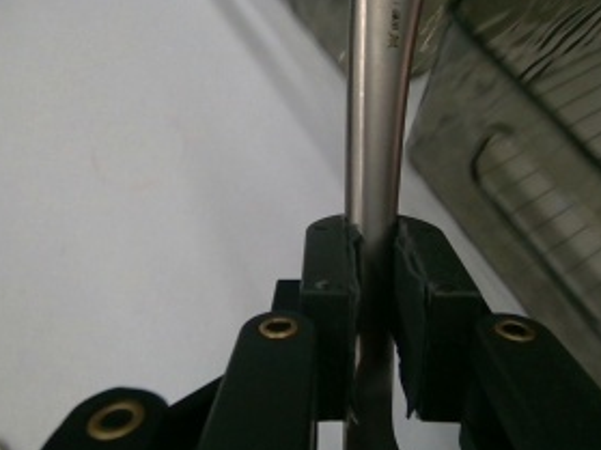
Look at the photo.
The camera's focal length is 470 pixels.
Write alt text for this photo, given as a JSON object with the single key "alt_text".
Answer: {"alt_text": "Close-up of black gripper jaws around a slim silver metal object above a white surface, with a greyish item at the upper right."}
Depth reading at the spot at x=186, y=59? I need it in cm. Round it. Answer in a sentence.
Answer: Its depth is about 22 centimeters.
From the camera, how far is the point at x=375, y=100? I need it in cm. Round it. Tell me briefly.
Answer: 9 centimeters or so.
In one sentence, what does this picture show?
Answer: A black gripper holds a shiny metal rod-like object, possibly a utensil handle, over a plain white surface.
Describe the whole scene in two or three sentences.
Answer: Two black gripper fingers with brass-coloured rings at their joints close around a slender, silvery metal piece that runs from the top of the view to the bottom. Behind them is a plain white surface with soft shadows. At the upper right is a greyish, see-through-looking object with dark edges and lines across it.
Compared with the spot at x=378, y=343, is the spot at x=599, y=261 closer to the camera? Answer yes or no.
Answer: No.
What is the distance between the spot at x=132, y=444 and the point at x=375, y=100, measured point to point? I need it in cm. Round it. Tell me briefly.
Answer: Around 7 centimeters.
